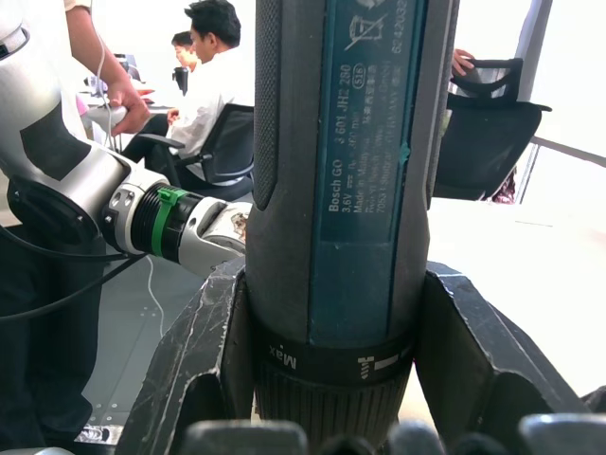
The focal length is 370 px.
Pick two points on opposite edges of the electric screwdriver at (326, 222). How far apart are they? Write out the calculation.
Actual size ≈ 3.3 cm
Endpoints: (249, 219), (427, 226)
Size in the image = sqrt((427 - 249)^2 + (226 - 219)^2) = 178 px
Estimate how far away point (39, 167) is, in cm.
26.0
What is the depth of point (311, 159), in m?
0.060
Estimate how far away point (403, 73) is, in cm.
5.8
